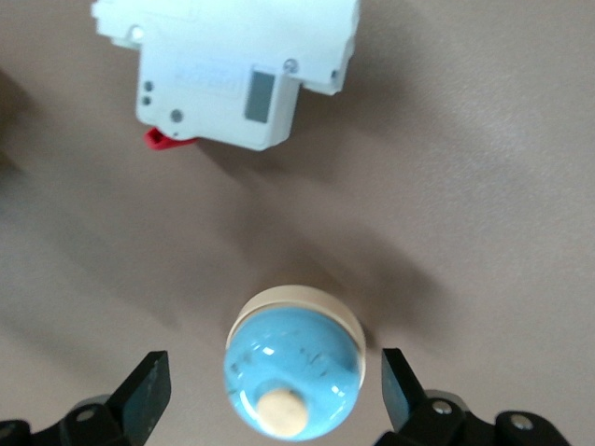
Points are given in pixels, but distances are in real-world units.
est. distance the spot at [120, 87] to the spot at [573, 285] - 20.1 centimeters
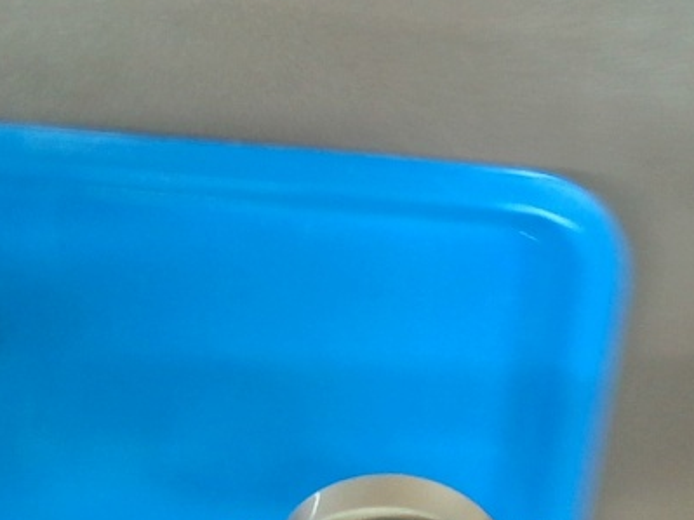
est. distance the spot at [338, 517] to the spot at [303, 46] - 16.7 centimeters
